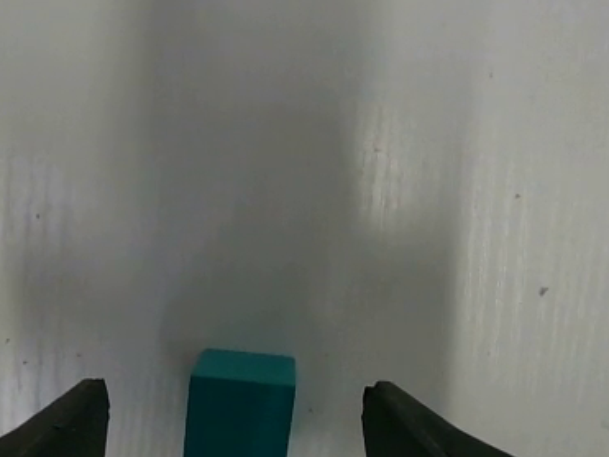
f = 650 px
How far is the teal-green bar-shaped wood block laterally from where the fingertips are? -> About 0.2 centimeters to the right, I think.
